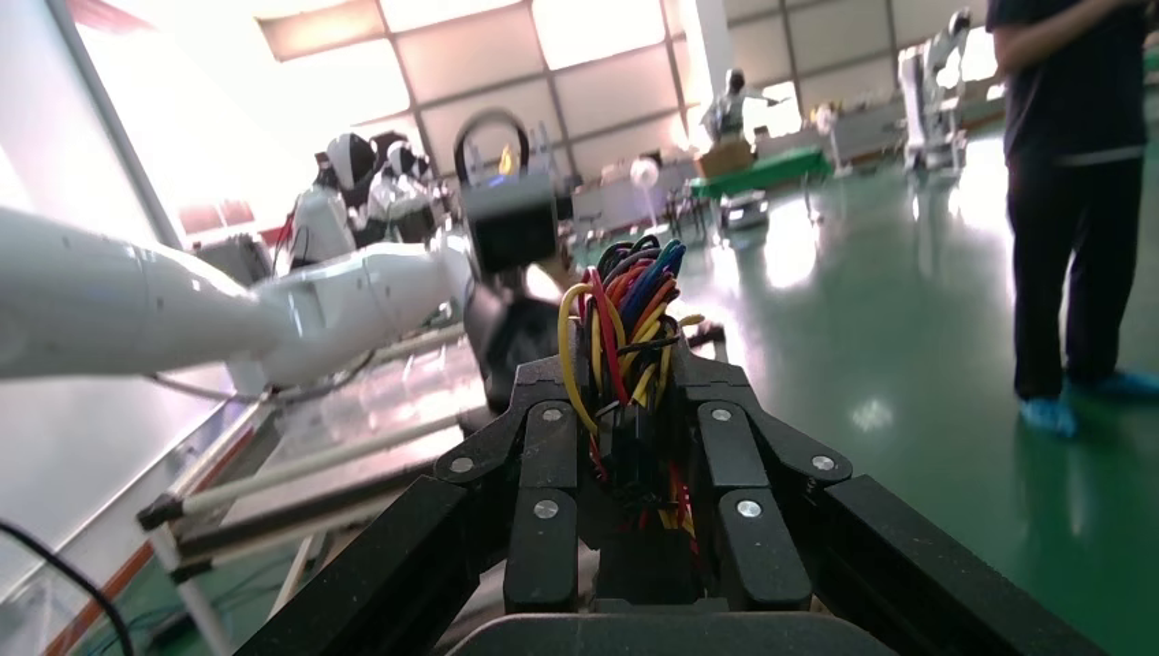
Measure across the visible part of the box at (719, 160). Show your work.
Physical span ≈ 54.9 cm
Edges: (696, 167), (751, 151)
Span in the image = √((751 − 696)² + (167 − 151)²) = 57 px
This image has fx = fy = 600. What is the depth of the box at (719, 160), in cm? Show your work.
Depth = focal length × physical span / span in the image = 600 × 54.9 / 57 = 577.9 cm
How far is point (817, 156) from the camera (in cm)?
560.3
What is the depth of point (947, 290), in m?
3.15
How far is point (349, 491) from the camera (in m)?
1.09
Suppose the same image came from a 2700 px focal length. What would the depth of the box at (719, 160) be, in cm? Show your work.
Depth = focal length × physical span / span in the image = 2700 × 54.9 / 57 = 2600.5 cm
